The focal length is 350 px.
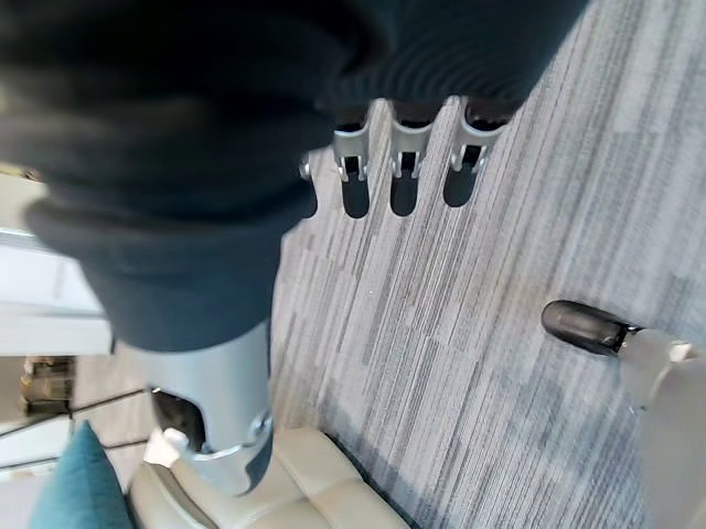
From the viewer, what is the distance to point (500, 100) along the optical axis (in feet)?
0.265

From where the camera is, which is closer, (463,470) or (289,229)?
(289,229)

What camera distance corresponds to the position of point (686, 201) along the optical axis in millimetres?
471

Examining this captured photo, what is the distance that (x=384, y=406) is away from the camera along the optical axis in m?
0.801

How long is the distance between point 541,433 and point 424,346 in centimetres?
24.9

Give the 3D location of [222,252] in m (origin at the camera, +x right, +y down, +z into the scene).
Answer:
(-0.018, -0.005, 0.055)

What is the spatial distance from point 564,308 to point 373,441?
50.2 centimetres

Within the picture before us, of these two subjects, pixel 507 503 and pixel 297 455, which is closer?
pixel 507 503

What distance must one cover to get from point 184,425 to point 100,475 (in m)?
0.775

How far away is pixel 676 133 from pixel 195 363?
69.1 cm

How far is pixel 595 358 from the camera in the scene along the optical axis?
1.740 ft

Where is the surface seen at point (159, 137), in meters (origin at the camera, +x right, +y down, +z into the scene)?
(-0.022, -0.018, 0.044)

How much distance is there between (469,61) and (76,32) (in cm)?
6.0

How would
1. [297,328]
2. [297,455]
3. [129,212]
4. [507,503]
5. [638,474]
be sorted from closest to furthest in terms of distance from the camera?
1. [129,212]
2. [638,474]
3. [507,503]
4. [297,455]
5. [297,328]

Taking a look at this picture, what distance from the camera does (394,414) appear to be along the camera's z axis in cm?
78.1

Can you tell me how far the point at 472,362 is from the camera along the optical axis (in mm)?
663

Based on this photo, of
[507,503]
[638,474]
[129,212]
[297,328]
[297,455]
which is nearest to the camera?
[129,212]

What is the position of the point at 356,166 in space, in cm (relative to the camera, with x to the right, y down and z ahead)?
(0.9, -5.2, 15.7)

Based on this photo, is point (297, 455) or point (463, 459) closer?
point (463, 459)

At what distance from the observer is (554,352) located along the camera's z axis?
57.0 centimetres

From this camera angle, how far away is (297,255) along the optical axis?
112.5cm

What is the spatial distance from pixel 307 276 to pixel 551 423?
2.347ft

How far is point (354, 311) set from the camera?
35.55 inches
